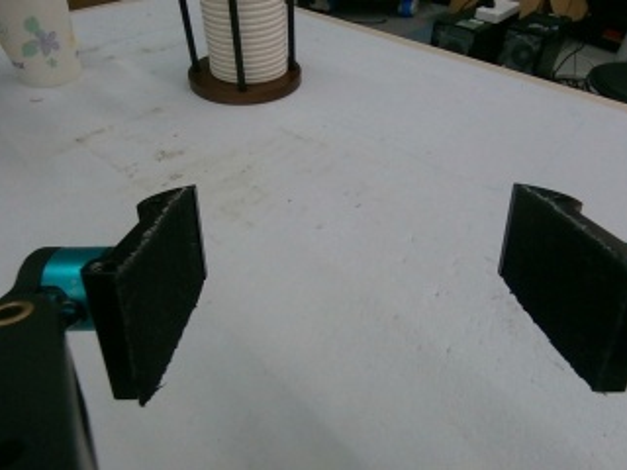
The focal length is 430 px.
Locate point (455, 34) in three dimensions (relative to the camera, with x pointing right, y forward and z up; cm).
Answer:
(51.2, 152.0, 72.4)

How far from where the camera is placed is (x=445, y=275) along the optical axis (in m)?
0.232

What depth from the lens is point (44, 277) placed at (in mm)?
82

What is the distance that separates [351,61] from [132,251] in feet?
1.404

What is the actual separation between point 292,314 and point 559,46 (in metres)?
1.915

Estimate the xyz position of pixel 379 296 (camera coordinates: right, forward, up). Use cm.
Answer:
(3.4, 22.0, -3.2)

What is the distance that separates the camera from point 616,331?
73mm

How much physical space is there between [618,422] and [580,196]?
16.3 cm

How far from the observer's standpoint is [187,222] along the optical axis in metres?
0.100

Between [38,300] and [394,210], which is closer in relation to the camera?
[38,300]

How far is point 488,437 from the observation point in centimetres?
16.8

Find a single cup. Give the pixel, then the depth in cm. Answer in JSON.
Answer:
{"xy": [30, 38], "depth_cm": 36.7}

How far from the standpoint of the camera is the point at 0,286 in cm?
22.1

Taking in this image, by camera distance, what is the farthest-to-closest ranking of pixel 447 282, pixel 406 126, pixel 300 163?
pixel 406 126 → pixel 300 163 → pixel 447 282

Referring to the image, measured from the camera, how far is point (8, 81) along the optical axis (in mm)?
404

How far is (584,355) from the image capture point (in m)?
0.080

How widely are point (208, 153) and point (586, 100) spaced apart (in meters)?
0.349

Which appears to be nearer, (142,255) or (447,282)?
(142,255)
